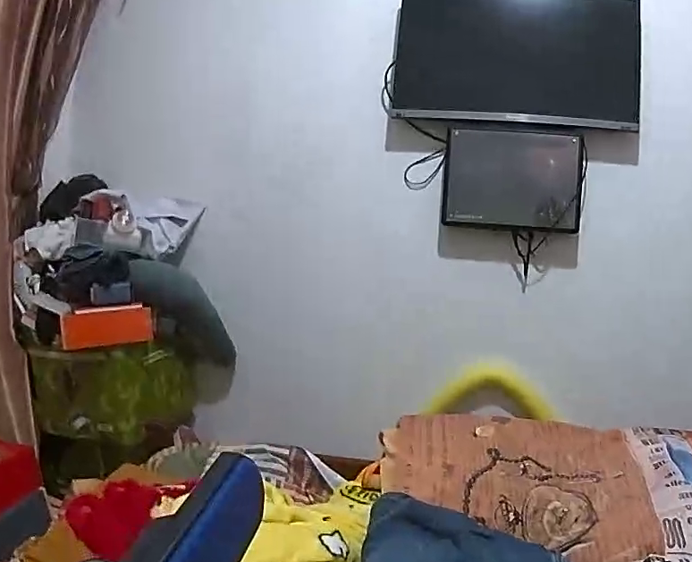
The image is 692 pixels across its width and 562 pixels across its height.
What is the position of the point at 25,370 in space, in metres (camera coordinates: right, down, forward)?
(-1.046, 0.258, 1.521)

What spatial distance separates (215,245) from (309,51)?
0.712 meters

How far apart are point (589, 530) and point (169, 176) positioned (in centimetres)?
172.4

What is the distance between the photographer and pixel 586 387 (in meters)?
1.537

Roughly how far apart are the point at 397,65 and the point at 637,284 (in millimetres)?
986

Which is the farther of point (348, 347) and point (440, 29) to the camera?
point (348, 347)

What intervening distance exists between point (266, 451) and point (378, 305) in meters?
0.678

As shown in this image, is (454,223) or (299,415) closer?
(454,223)

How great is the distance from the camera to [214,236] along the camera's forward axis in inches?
72.68

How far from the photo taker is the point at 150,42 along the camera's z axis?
74.62 inches

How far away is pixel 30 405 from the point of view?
60.10 inches

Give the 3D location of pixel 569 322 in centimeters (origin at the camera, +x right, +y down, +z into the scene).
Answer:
(66.6, 12.2, 153.8)

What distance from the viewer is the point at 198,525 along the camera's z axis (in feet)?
0.333

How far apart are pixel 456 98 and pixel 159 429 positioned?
134.4 cm

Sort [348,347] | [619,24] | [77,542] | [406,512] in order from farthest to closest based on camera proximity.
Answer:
[348,347]
[619,24]
[77,542]
[406,512]

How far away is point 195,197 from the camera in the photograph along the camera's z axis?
1859 mm

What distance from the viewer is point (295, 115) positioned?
68.36 inches

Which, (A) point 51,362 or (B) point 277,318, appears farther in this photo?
(B) point 277,318

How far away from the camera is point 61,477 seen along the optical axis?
5.201 feet

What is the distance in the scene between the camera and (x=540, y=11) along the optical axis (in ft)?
4.672

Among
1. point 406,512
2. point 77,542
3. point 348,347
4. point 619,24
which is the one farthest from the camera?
point 348,347

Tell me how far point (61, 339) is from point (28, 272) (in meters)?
0.410

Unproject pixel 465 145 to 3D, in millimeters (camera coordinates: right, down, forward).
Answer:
(330, -392, 1511)
